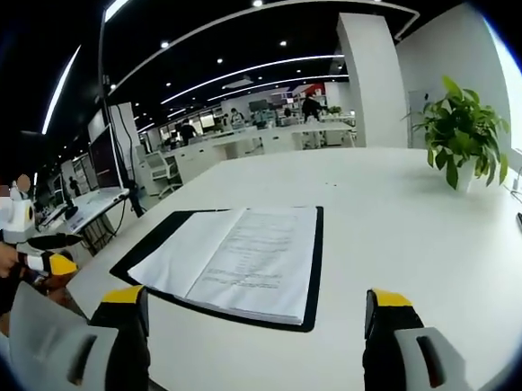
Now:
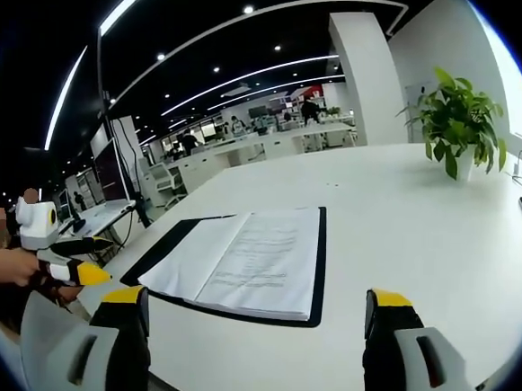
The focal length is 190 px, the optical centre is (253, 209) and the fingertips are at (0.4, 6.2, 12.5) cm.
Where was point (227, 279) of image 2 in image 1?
[220, 277]
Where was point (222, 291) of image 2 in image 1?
[214, 289]
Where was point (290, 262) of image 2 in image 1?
[285, 262]
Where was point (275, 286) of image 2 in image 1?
[269, 287]
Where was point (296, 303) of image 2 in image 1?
[290, 306]
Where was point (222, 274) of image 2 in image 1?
[214, 271]
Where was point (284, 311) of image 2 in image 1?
[277, 314]
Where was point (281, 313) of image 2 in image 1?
[275, 316]
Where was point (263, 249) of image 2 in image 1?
[258, 247]
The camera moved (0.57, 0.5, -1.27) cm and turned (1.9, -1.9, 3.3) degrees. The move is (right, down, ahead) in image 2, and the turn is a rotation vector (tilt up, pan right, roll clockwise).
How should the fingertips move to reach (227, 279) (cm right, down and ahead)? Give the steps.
Same point in image 1: (220, 277)
Lens distortion: small
Without the rotation = (220, 277) rotated by (-1.9, 1.9, -3.3) degrees = (230, 285)
Parallax in y = 285 − 279 = 6 px, too small to triangulate
Estimated depth ≈ 30.9 cm
Right of the camera ≈ -4.5 cm
Down from the camera ≈ 12.1 cm
From the fingertips = (right, down, depth) − fingertips = (-4.5, 12.1, 30.9) − (0.4, 6.2, 12.5) = (-4.9, 5.9, 18.4) cm
Would the fingertips close on that exact spot? no
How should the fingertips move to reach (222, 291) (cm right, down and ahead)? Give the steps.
Same point in image 1: (214, 289)
Lens distortion: small
Without the rotation = (214, 289) rotated by (-1.9, 1.9, -3.3) degrees = (225, 298)
Parallax in y = 298 − 291 = 7 px, too small to triangulate
Estimated depth ≈ 28.5 cm
Right of the camera ≈ -5.1 cm
Down from the camera ≈ 13.3 cm
From the fingertips = (right, down, depth) − fingertips = (-5.1, 13.3, 28.5) − (0.4, 6.2, 12.5) = (-5.5, 7.1, 16.0) cm
Would the fingertips close on that exact spot? no
